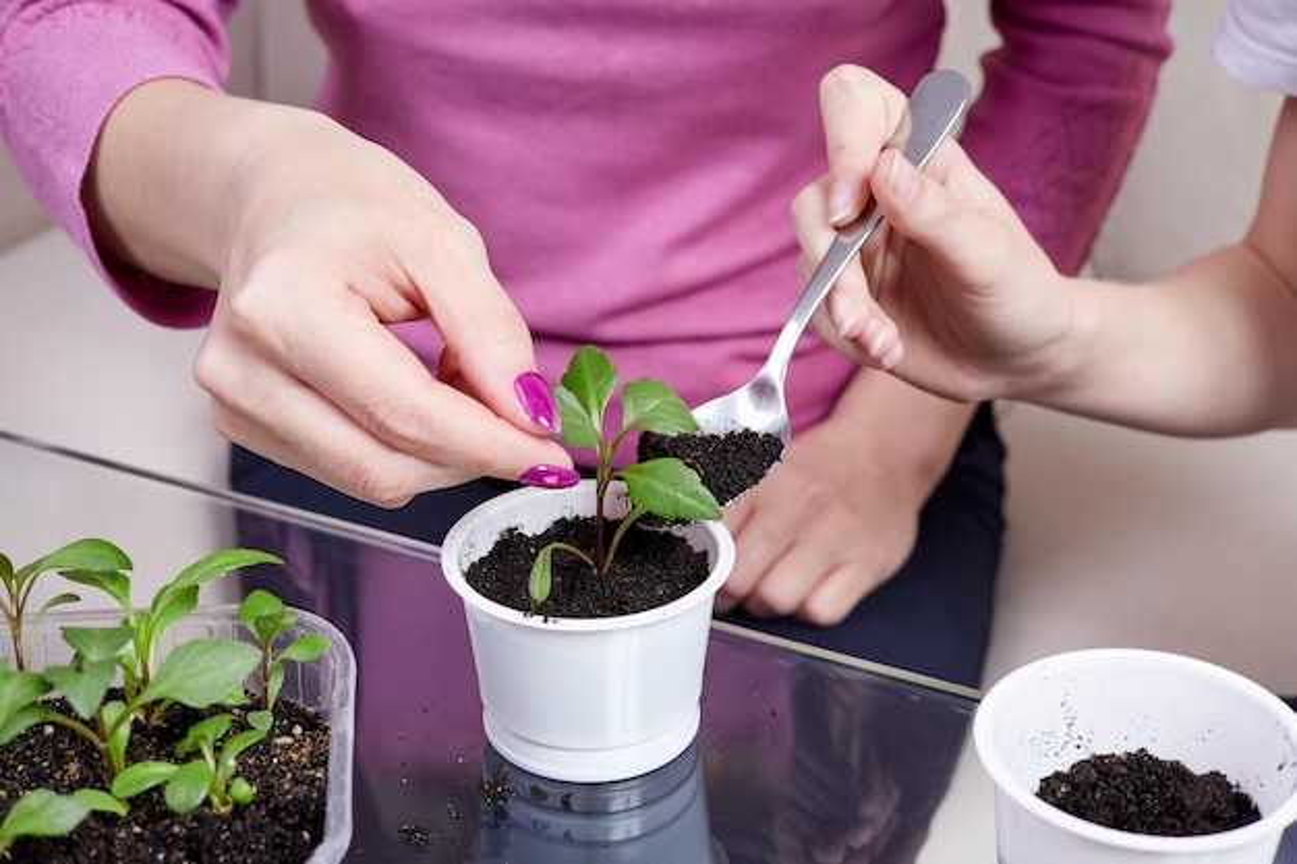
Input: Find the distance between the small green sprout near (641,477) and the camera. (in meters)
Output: Estimated at 0.819 m.
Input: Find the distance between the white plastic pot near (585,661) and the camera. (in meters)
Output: Estimated at 0.816 m.
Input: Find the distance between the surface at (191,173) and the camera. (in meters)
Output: Estimated at 0.953 m.
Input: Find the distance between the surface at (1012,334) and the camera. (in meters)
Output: Estimated at 0.955 m.
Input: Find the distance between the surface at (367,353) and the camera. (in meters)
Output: Estimated at 0.811 m.
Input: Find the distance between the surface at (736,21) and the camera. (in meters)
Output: Estimated at 1.096 m.
